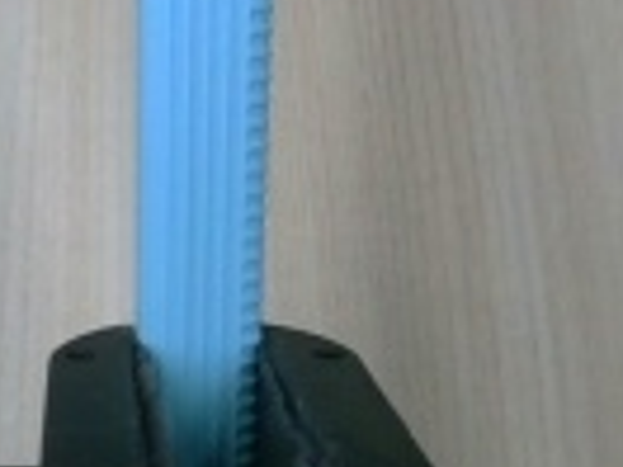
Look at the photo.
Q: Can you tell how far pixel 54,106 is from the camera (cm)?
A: 18.2 centimeters
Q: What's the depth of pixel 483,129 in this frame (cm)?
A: 18.0 centimeters
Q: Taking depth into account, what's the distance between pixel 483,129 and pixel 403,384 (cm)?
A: 4.5 centimeters
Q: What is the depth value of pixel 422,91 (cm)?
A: 18.2 centimeters
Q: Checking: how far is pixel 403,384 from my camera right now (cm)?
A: 16.6 centimeters
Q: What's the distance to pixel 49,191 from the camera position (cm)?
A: 17.7 centimeters
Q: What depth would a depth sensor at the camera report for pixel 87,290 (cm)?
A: 17.1 centimeters
